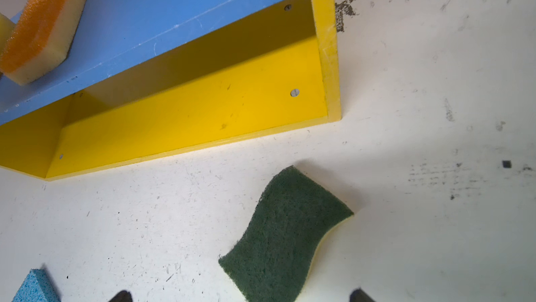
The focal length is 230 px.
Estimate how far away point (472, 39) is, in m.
0.205
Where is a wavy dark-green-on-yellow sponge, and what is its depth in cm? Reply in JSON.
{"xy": [299, 210], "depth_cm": 19.6}
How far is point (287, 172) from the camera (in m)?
0.214
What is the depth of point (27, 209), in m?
0.428
